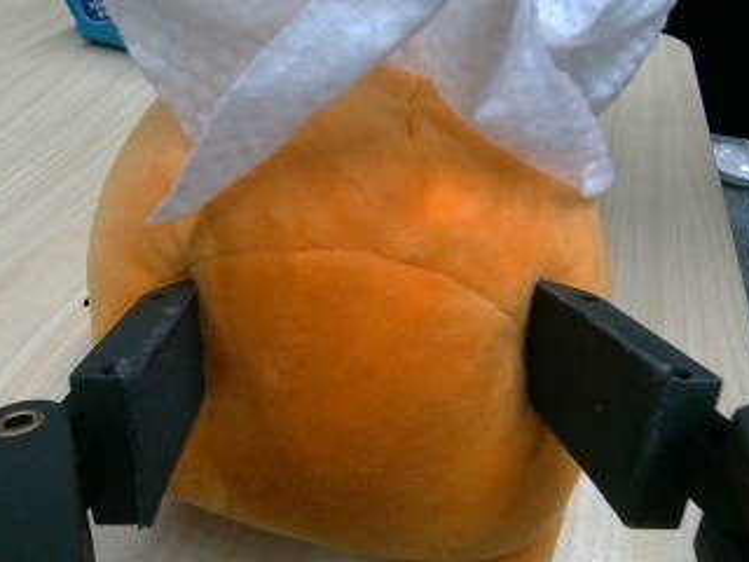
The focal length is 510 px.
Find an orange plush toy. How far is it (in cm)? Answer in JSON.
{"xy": [363, 352], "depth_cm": 8.3}
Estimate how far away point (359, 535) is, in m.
0.09
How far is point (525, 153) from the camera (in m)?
0.09
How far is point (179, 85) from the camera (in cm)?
8.6
